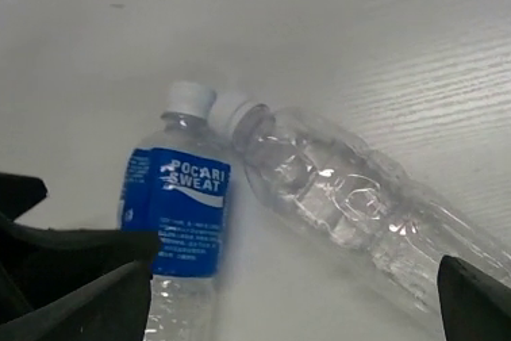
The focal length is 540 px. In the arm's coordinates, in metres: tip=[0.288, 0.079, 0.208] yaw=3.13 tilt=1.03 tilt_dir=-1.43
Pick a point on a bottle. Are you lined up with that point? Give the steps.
Bottle: pixel (176, 184)
Going straight down, the gripper lands at: (372, 274)
Gap right in the image ≈ -0.105 m
Gap up in the image ≈ 0.051 m
Image right, in the arm's axes = (cos(yaw), sin(yaw)) = (cos(3.13), sin(3.13)) = (-1.000, 0.012)
Image up, in the arm's axes = (-sin(yaw), cos(yaw)) = (-0.012, -1.000)
Move = gap right · image right + gap up · image up = -0.105 · (-1.000, 0.012) + 0.051 · (-0.012, -1.000) = (0.104, -0.052) m
Goal = tip + move = (0.288, 0.079) + (0.104, -0.052) = (0.392, 0.027) m
Length of the move = √(0.104² + (-0.052)²) = 0.116 m
Lined up (within 0.02 m)? 0.116 ≥ 0.02, so no
